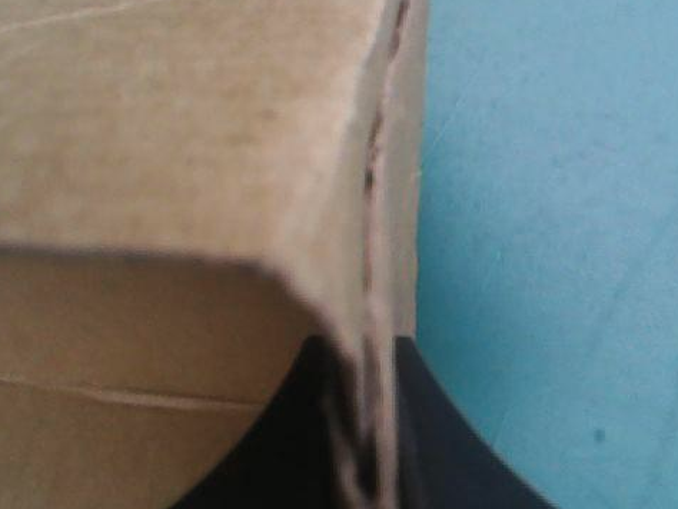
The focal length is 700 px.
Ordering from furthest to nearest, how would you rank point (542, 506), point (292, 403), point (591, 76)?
point (591, 76) > point (292, 403) > point (542, 506)

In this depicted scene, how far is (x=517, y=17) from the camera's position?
0.815 feet

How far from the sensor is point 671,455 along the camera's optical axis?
0.800 ft

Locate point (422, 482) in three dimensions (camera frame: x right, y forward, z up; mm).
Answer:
(9, 78, -24)

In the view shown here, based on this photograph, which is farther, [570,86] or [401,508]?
[570,86]

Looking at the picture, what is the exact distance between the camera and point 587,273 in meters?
0.246

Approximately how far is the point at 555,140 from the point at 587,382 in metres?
0.085

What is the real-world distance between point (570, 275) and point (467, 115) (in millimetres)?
67

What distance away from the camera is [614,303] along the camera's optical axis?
0.805ft

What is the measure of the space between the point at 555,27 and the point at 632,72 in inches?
1.22

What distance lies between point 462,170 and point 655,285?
76 mm

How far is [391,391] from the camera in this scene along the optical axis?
99mm

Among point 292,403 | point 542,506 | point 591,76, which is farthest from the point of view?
point 591,76

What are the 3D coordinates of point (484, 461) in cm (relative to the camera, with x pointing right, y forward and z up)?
(1.7, 8.3, -2.4)

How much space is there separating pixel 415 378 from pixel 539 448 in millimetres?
165

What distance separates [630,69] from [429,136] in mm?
73

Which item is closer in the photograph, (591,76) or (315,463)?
(315,463)

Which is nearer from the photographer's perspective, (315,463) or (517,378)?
(315,463)

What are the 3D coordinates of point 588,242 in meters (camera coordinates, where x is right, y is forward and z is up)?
(0.087, 0.246, 0.004)

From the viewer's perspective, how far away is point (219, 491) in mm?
76

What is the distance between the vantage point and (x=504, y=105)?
0.249m

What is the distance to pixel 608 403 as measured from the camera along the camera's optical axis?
0.246 meters

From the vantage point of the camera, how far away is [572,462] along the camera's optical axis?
0.248 metres
